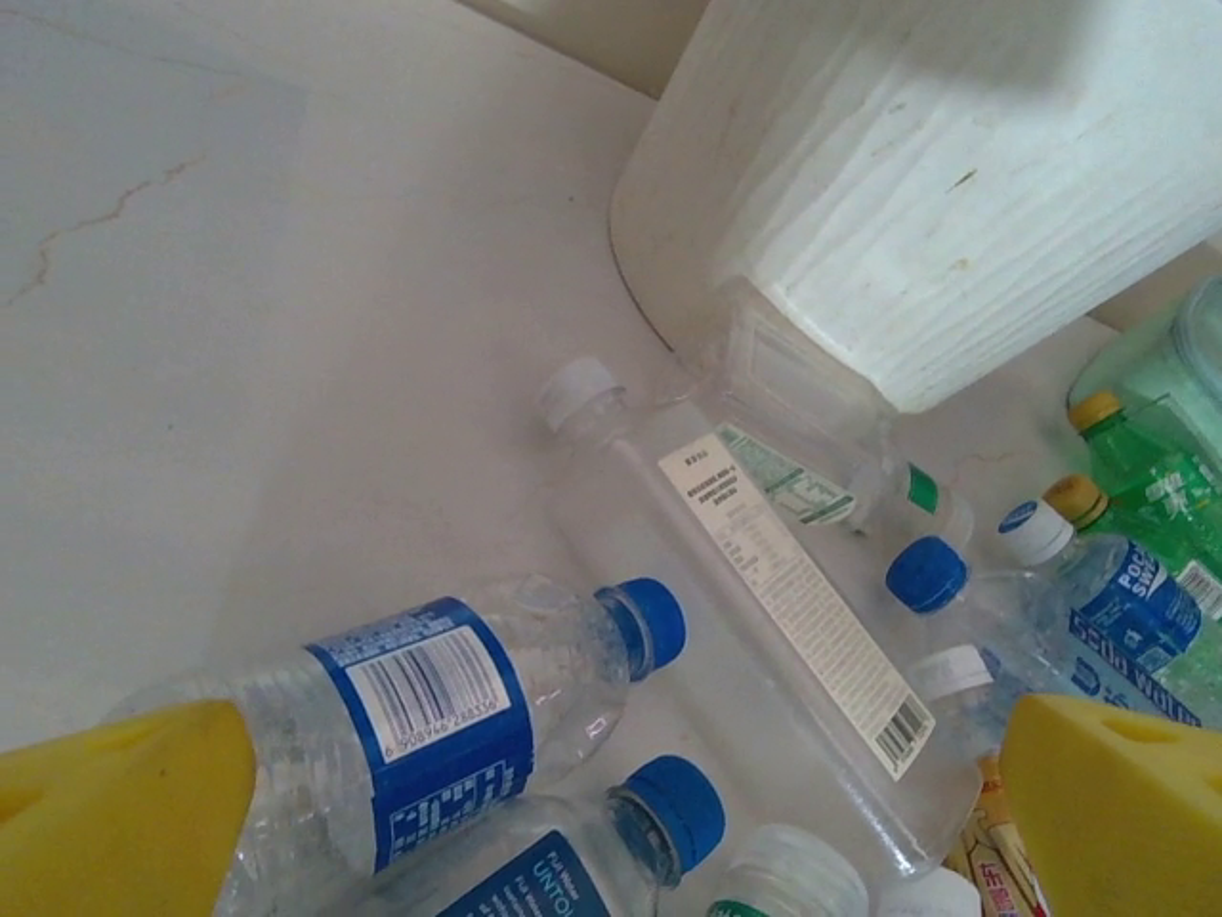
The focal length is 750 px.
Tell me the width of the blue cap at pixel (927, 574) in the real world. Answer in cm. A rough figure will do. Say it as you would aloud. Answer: three centimetres
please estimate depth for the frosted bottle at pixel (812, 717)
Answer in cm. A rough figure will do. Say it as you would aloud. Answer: twenty-four centimetres
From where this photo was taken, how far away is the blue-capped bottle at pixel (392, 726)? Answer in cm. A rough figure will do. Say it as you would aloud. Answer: seventeen centimetres
